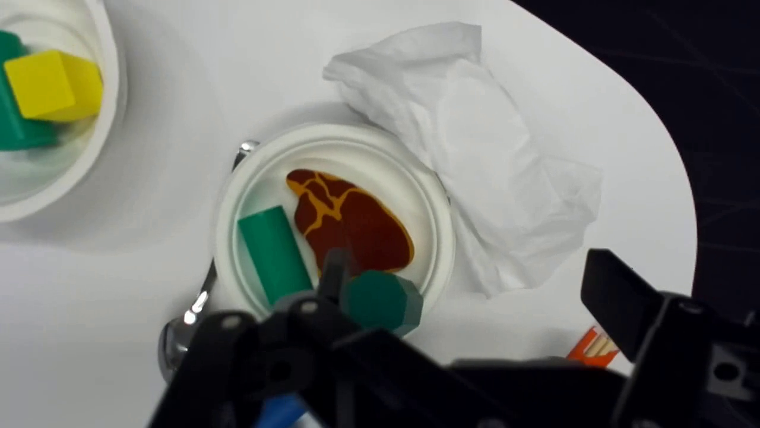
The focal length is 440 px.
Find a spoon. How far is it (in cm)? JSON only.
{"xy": [178, 331], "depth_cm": 29.3}
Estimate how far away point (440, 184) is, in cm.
27.2
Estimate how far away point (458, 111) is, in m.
0.248
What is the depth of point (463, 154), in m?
0.253
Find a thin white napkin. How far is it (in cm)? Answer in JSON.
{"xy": [415, 81], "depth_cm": 24.6}
